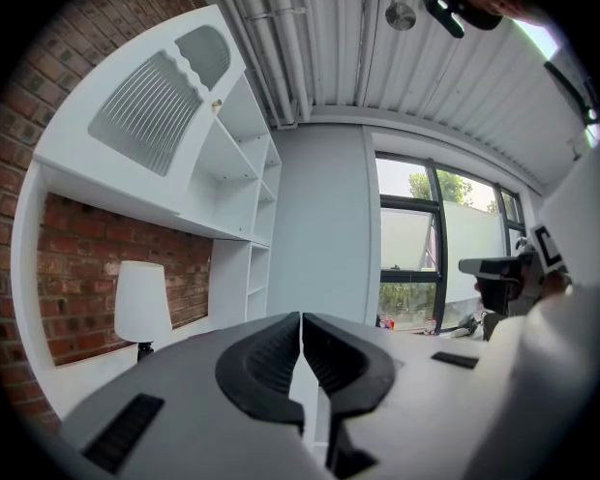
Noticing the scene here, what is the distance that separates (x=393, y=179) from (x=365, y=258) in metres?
1.194

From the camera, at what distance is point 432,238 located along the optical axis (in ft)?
4.848

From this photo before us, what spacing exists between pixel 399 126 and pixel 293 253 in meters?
1.863

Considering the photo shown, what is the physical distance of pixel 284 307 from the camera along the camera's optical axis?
1.163 meters

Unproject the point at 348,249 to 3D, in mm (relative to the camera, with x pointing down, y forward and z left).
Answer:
(77, 1189, -409)

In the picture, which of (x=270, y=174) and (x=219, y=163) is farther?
(x=270, y=174)

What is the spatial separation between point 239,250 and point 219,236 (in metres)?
0.118

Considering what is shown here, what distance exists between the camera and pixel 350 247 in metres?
1.191

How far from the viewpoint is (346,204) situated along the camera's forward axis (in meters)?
1.250

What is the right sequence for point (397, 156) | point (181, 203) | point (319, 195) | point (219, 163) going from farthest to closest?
point (397, 156) > point (319, 195) > point (219, 163) > point (181, 203)

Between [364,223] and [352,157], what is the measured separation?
0.703 m

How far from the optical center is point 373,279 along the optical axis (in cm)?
113.2

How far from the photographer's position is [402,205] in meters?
1.471

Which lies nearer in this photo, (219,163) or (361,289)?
(219,163)

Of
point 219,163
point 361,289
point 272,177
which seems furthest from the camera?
point 361,289

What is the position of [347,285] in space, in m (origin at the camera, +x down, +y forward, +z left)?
(0.380, 1.145, -0.394)

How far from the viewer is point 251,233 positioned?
26.62 inches

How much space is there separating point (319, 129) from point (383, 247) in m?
1.534

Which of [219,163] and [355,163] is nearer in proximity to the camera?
[219,163]

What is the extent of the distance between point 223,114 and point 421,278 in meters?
2.194

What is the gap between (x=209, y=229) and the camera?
0.451 metres

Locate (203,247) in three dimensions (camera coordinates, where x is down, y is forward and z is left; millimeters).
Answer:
(40, 735, 539)

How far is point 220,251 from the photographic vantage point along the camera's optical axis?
2.283 feet
